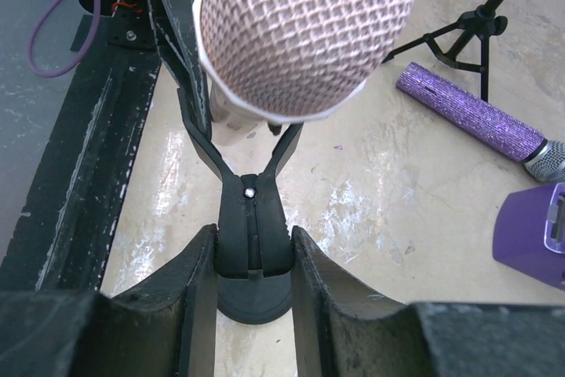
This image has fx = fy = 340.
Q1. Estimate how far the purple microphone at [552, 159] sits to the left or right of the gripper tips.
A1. 34.4cm right.

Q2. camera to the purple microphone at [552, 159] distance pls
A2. 39.3cm.

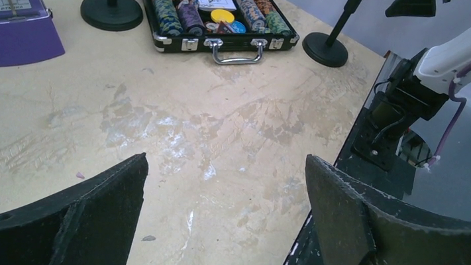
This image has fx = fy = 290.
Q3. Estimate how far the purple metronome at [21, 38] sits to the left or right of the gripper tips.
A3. 30.0cm left.

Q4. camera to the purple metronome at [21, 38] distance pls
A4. 39.4cm.

